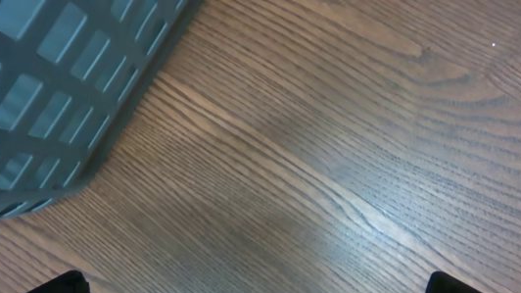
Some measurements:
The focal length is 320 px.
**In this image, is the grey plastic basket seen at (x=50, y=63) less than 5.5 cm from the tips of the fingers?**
No

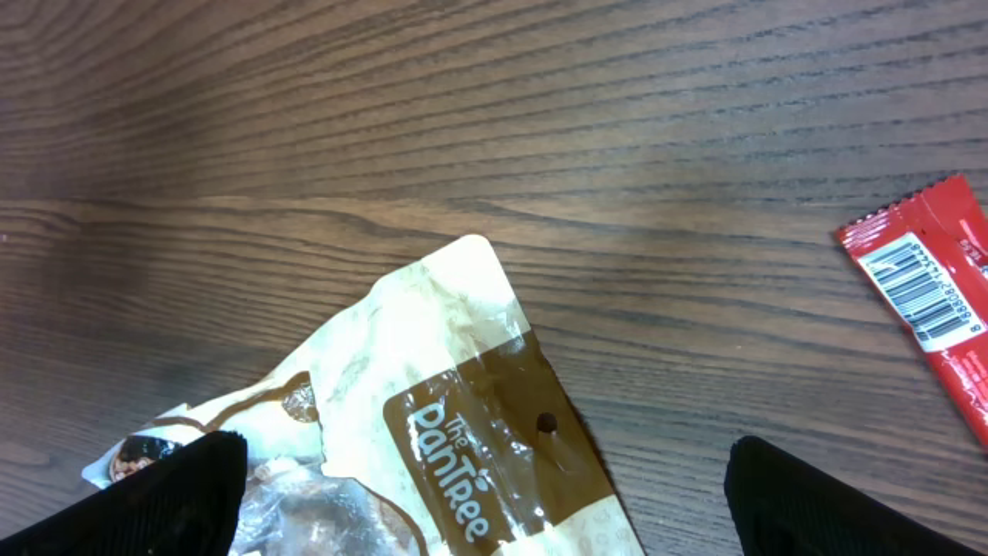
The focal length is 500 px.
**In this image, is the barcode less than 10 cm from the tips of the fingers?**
No

